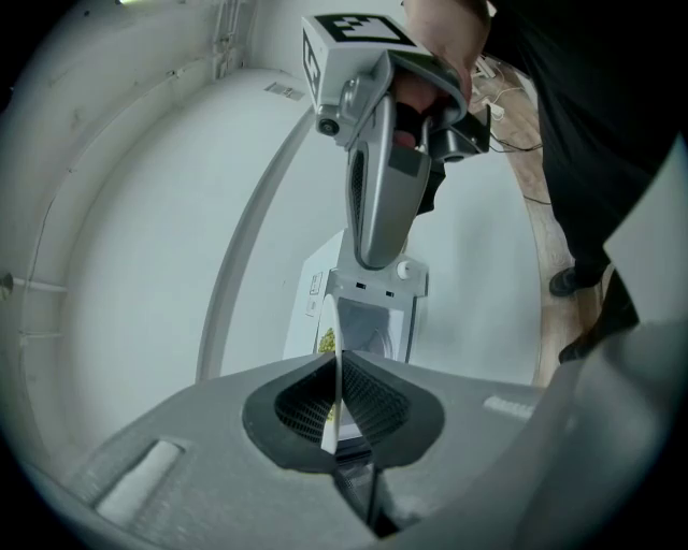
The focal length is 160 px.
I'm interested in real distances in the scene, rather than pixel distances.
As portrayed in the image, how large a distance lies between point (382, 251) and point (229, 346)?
148.7 cm

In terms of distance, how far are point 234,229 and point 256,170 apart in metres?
0.64

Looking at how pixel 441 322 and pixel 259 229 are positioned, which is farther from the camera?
pixel 259 229

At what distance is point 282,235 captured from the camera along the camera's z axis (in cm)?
142.4

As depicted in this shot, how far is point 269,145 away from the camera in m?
1.37

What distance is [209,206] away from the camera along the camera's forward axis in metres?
1.05

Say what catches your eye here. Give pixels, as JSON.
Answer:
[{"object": "plate", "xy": [334, 415]}]

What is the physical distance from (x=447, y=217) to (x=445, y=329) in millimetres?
286

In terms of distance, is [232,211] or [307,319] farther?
[232,211]

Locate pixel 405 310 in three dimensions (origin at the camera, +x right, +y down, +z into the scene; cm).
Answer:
(15.8, 9.5, 38.5)

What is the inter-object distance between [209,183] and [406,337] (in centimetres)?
175.6

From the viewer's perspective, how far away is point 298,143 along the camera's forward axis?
5.428 feet

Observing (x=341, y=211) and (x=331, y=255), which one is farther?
(x=341, y=211)

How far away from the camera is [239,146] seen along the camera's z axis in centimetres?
122.3

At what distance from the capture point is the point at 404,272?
331 millimetres

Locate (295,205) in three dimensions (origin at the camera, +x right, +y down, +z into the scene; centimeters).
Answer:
(-47.2, -67.8, 152.7)

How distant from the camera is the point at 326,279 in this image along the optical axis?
0.30m

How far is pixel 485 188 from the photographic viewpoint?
0.938 feet
